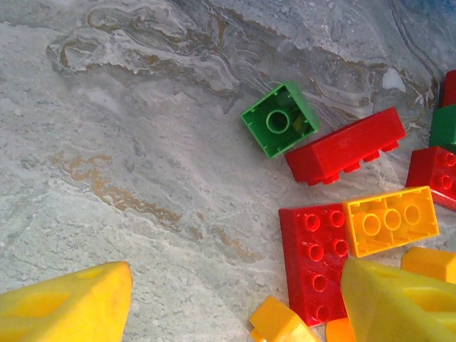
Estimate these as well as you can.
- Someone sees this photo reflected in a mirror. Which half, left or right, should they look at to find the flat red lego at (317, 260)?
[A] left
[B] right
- A
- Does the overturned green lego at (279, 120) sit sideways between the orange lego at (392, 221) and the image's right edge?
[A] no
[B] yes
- A
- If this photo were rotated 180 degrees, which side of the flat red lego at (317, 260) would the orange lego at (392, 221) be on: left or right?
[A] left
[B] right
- A
